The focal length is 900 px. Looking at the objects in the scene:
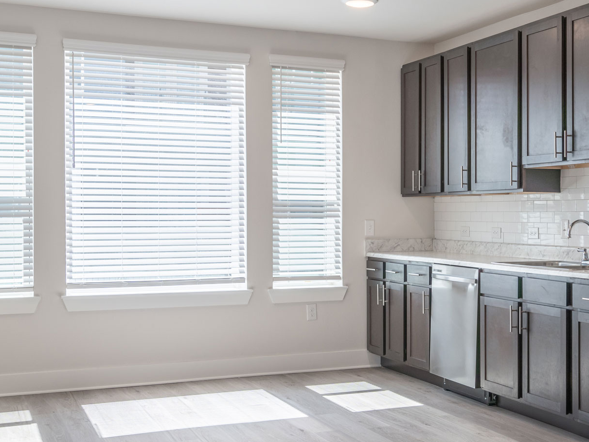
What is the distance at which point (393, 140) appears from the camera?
6920 millimetres

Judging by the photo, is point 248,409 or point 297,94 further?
point 297,94

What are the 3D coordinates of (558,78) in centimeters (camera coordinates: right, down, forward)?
(151, -82, 498)

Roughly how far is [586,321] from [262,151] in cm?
292

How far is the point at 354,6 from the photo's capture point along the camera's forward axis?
568 centimetres

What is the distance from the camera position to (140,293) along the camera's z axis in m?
6.22

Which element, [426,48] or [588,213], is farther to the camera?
[426,48]

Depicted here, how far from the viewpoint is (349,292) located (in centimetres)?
677

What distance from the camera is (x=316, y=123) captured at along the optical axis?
671 cm

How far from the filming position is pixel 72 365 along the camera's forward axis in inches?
240

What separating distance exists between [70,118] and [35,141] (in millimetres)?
268

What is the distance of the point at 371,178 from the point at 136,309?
77.7 inches

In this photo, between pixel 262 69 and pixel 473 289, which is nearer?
pixel 473 289

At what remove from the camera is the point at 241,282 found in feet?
21.4

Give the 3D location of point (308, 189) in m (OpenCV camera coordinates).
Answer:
(0.11, -0.24, 6.69)

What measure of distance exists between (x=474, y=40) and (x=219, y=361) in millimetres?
2886

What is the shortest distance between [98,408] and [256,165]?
2.00m

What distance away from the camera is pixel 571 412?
177 inches

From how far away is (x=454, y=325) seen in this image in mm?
5544

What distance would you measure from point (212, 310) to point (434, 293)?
159 centimetres

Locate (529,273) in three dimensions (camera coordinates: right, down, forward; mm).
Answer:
(1277, 285, 4785)
